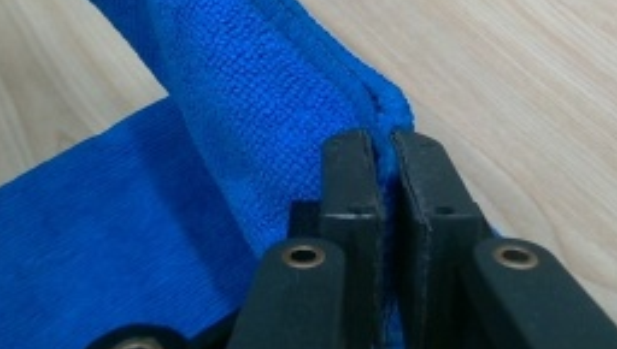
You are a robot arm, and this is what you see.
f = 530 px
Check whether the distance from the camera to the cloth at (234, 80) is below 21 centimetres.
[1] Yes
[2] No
1
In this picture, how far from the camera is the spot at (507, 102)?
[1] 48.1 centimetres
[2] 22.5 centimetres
2
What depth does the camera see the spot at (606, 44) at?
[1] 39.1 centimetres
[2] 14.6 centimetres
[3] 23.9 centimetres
3
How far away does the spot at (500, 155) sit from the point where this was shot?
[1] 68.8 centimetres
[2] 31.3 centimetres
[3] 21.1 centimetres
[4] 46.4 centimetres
3
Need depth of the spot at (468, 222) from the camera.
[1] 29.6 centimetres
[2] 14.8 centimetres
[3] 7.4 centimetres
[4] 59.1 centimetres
3
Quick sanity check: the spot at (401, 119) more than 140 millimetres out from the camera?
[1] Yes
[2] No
2
